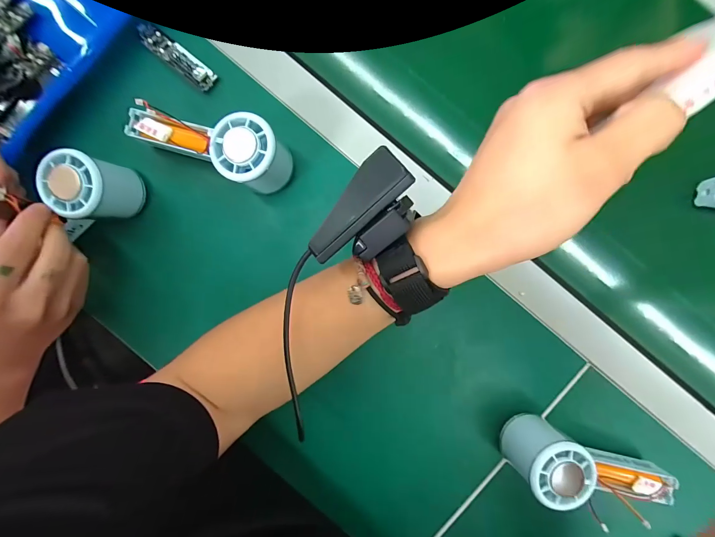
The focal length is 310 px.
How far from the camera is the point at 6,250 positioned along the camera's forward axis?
23.2 cm

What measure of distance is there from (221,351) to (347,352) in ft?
0.308

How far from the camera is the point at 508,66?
874 mm

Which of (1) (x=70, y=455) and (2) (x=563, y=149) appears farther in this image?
(1) (x=70, y=455)

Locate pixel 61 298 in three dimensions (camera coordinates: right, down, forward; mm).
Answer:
(-248, 26, 262)

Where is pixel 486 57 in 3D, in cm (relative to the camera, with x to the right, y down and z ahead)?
(36.9, -60.4, 89.3)

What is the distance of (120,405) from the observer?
20.8 cm

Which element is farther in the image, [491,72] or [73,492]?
[491,72]

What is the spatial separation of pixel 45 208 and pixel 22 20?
21.8 cm

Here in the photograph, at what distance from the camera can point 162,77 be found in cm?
31.5

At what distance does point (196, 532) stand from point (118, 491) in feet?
0.168

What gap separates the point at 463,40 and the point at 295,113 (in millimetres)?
854

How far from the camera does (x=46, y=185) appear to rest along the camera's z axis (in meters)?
0.269

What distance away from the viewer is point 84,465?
16.4 cm

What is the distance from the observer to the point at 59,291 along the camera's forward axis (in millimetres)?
258

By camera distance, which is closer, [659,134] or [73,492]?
[659,134]

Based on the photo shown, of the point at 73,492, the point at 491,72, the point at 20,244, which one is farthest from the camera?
the point at 491,72

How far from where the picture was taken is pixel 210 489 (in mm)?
203

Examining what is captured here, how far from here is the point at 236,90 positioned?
1.054ft

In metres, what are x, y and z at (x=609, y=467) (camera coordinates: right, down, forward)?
(0.243, 0.193, 0.302)

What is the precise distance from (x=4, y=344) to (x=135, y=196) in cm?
15.6

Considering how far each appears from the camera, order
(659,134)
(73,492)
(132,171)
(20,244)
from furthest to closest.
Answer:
1. (132,171)
2. (20,244)
3. (73,492)
4. (659,134)
